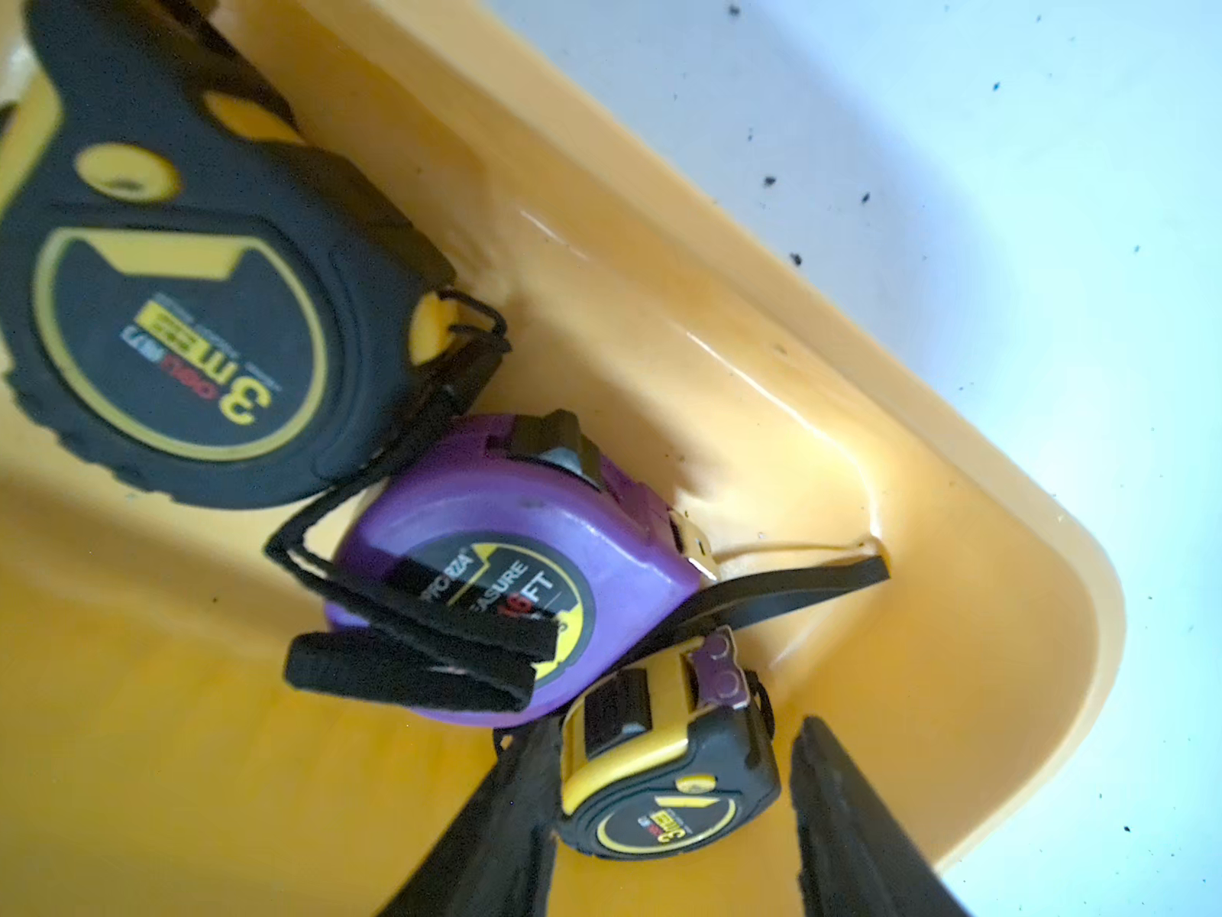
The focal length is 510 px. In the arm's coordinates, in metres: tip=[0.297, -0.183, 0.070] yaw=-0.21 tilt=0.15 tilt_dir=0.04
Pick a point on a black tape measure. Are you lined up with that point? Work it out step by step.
Black tape measure: pixel (225, 316)
Going straight down, the gripper lands at: (662, 634)
Offset right in the picture ≈ -0.067 m
Offset up in the picture ≈ 0.071 m
Picture right, in the arm's axes = (cos(yaw), sin(yaw)) = (cos(-0.21), sin(-0.21)) = (0.978, -0.208)
Picture up, in the arm's axes = (-sin(yaw), cos(yaw)) = (0.208, 0.978)
Move = offset right × picture right + offset up × picture up = -0.067 × (0.978, -0.208) + 0.071 × (0.208, 0.978) = (-0.051, 0.083) m
Target = tip + move = (0.297, -0.183) + (-0.051, 0.083) = (0.246, -0.100) m
Length of the move = √((-0.051)² + 0.083²) = 0.097 m
Lined up (within 0.02 m)? 0.097 ≥ 0.02, so no
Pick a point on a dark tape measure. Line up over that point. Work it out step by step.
Dark tape measure: pixel (668, 769)
Going straight down, the gripper lands at: (662, 634)
Offset right in the picture ≈ 0.000 m
Offset up in the picture ≈ -0.036 m
Picture right, in the arm's axes = (cos(yaw), sin(yaw)) = (cos(-0.21), sin(-0.21)) = (0.978, -0.208)
Picture up, in the arm's axes = (-sin(yaw), cos(yaw)) = (0.208, 0.978)
Move = offset right × picture right + offset up × picture up = 0.000 × (0.978, -0.208) + (-0.036) × (0.208, 0.978) = (-0.007, -0.035) m
Target = tip + move = (0.297, -0.183) + (-0.007, -0.035) = (0.290, -0.218) m
Length of the move = √((-0.007)² + (-0.035)²) = 0.036 m
Lined up already (within 0.02 m)? 0.036 ≥ 0.02, so no
